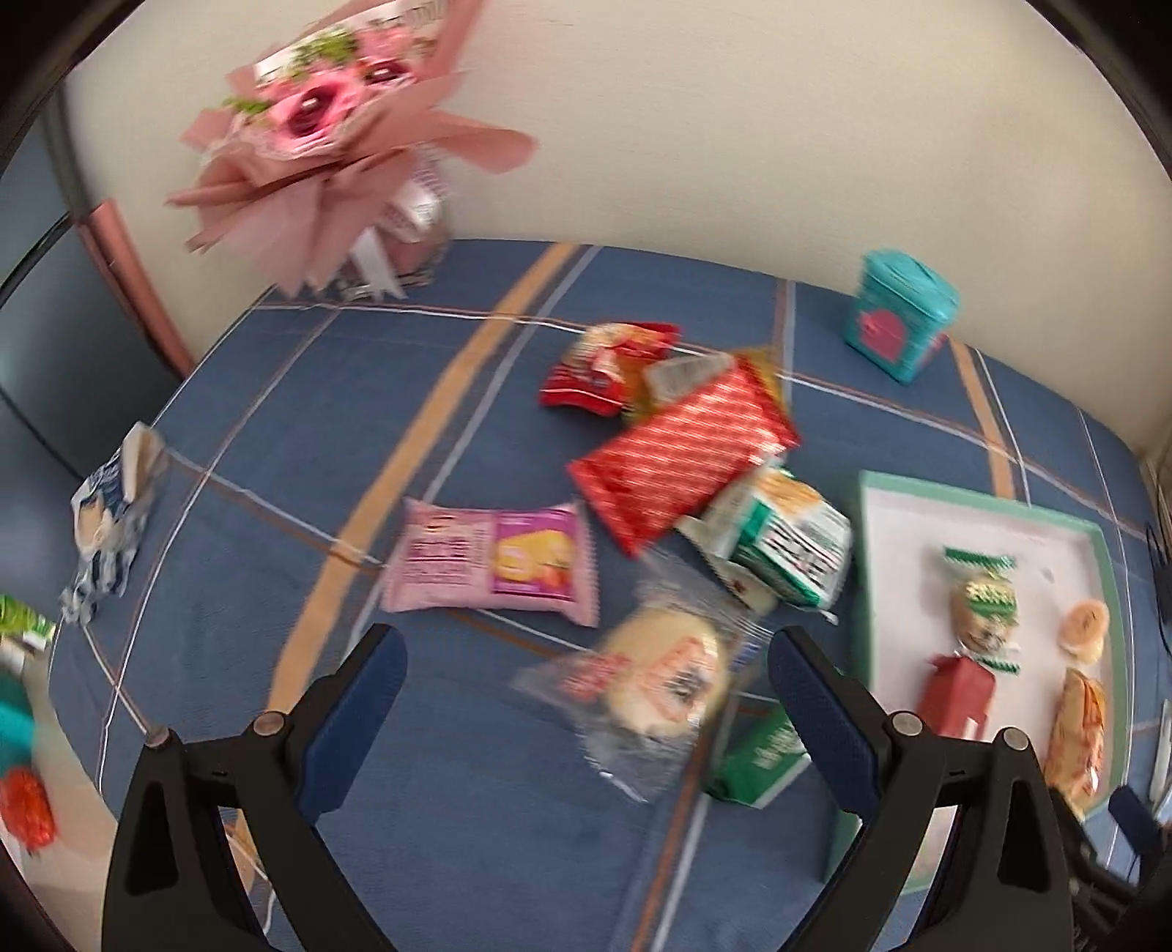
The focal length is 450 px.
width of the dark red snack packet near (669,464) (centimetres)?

5.3

